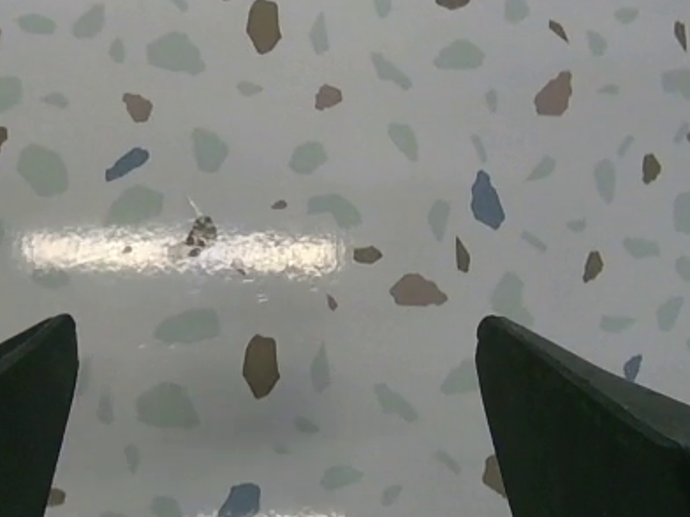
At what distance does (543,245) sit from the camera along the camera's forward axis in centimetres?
26.7

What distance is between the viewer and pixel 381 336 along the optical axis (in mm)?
244

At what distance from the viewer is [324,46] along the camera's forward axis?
0.250m

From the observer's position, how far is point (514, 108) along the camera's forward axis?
270mm

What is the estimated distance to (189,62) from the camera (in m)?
0.234

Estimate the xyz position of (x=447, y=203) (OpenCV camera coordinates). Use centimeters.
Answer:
(3.7, -2.0, 25.7)

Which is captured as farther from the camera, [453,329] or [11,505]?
[453,329]

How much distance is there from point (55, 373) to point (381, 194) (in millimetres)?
144

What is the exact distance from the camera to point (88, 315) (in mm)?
215

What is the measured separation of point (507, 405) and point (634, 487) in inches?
1.83

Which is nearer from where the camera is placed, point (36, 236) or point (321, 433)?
point (36, 236)

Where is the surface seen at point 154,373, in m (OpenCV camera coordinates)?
(-0.062, 0.037, 0.219)

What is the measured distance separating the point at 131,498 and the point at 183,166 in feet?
0.357

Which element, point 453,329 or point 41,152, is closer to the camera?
point 41,152

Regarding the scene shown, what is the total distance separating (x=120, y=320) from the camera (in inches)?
8.56

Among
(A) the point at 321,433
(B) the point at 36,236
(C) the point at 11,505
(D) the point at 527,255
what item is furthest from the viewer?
(D) the point at 527,255

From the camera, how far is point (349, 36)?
0.253m

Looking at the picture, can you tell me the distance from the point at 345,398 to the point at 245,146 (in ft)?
0.304

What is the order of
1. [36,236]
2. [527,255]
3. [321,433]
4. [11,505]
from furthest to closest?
[527,255] > [321,433] > [36,236] > [11,505]

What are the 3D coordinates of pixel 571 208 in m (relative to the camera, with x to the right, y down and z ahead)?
(0.086, -0.019, 0.272)

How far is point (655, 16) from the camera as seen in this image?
295mm

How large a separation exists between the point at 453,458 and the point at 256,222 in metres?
0.107

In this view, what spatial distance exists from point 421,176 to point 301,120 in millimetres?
48
